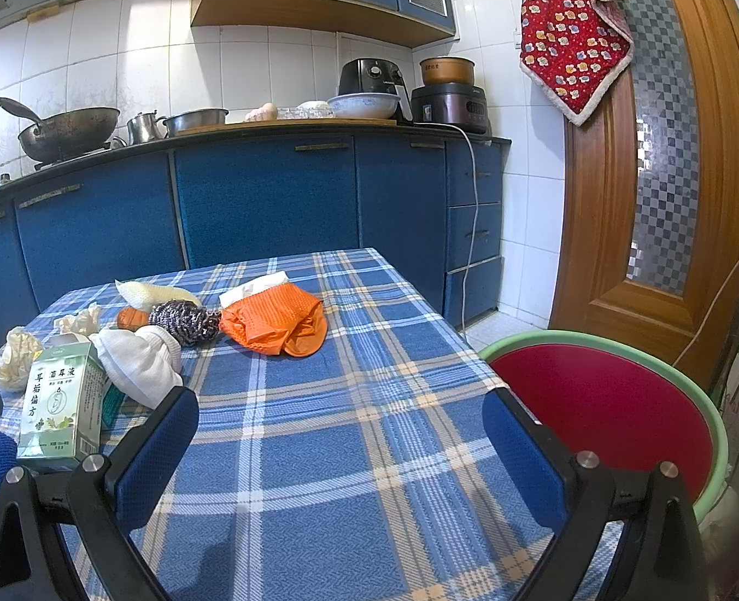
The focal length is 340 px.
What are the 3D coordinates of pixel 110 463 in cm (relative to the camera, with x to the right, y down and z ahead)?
(-6.3, 4.1, 5.7)

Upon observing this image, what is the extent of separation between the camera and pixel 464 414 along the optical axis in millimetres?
182

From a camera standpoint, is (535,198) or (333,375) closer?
(333,375)

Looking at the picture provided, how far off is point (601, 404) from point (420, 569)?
29.7 cm

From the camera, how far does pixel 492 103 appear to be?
1203 millimetres

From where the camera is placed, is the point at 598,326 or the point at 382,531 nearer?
the point at 382,531

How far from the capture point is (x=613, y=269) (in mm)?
986

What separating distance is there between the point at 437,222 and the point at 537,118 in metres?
0.64

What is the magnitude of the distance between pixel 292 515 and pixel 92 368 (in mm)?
156

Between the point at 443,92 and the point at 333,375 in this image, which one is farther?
the point at 443,92

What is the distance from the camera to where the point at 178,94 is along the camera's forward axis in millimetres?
877

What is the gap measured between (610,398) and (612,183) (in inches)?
39.01

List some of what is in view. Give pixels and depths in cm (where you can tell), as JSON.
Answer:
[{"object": "carton", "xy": [62, 406]}, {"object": "orange rubber glove", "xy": [275, 324], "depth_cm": 25.5}, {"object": "white bundled cloth", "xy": [142, 362], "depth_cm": 17.3}, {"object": "grey steel scouring ball", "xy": [182, 319], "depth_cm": 25.1}]

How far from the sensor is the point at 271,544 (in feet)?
0.36

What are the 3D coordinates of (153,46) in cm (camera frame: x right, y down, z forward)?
(-74.4, -90.5, 73.9)

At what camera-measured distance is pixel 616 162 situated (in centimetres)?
85.1

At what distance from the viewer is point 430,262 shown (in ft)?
3.76

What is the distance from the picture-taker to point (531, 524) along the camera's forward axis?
0.362ft
